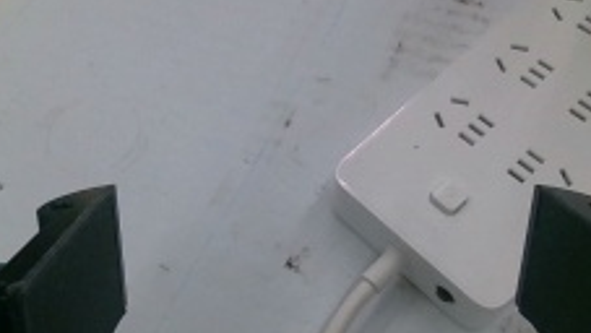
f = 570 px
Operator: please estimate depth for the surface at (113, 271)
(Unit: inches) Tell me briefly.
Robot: Measured from the camera, the surface at (113, 271) is 4.0in away.
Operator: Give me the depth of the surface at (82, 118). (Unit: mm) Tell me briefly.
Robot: Looking through the camera, the surface at (82, 118) is about 299mm away.
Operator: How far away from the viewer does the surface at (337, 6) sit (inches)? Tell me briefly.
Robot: From where the picture was taken, the surface at (337, 6) is about 12.9in away.
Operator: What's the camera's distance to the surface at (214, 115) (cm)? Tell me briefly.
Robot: The range from the camera to the surface at (214, 115) is 29.5cm.
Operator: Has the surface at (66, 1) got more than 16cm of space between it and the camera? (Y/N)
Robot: Y
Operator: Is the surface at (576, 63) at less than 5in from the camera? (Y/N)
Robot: N
